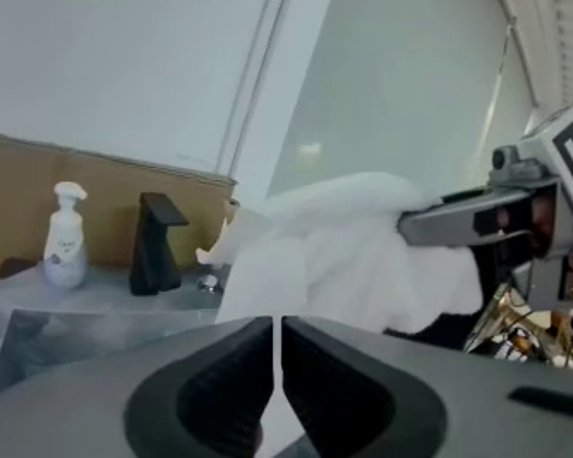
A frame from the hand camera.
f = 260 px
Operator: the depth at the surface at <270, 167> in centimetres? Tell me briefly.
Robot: Roughly 56.2 cm from the viewpoint.
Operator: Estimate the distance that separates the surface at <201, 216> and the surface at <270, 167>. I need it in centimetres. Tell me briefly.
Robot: Straight line: 18.6 cm.
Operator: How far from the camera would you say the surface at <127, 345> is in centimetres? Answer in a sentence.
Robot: That's 40.3 cm.
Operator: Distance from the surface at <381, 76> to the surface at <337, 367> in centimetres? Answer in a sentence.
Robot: My estimate is 106.3 cm.
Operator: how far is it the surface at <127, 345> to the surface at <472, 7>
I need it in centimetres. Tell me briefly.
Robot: About 206.2 cm, straight-line.
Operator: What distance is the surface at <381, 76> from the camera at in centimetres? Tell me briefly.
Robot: Around 86.0 cm.
